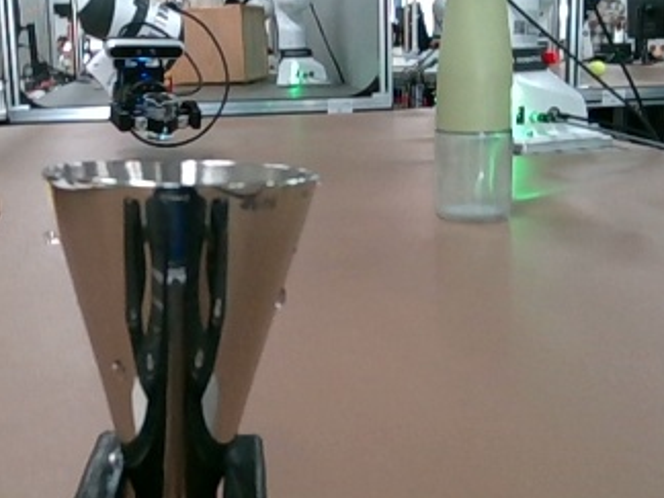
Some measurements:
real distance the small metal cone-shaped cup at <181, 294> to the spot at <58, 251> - 588 millimetres
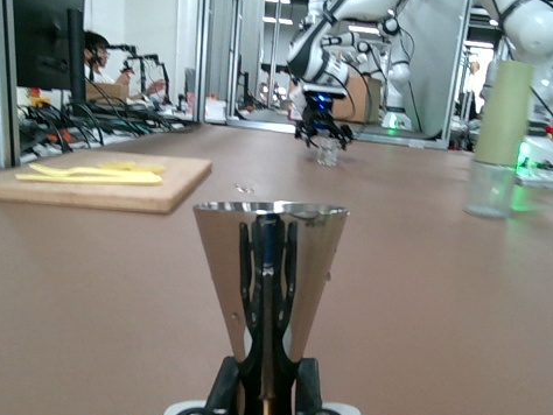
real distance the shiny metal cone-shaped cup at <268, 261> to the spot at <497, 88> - 666 millimetres
